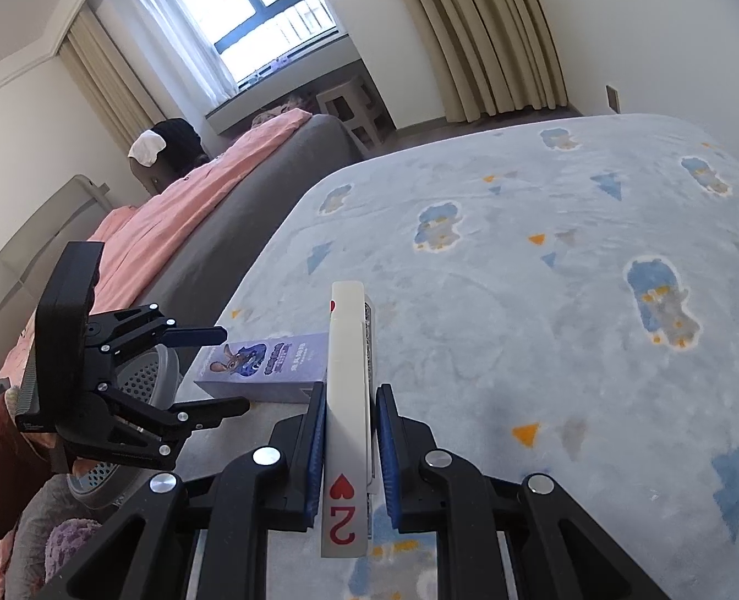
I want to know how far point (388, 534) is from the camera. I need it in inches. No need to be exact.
6 in.
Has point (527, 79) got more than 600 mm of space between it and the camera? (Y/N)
Y.
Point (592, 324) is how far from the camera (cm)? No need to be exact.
19 cm.
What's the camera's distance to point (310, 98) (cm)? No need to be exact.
206 cm.
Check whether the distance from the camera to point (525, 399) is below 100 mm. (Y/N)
N.
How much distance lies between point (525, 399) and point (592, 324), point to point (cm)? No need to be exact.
7 cm.
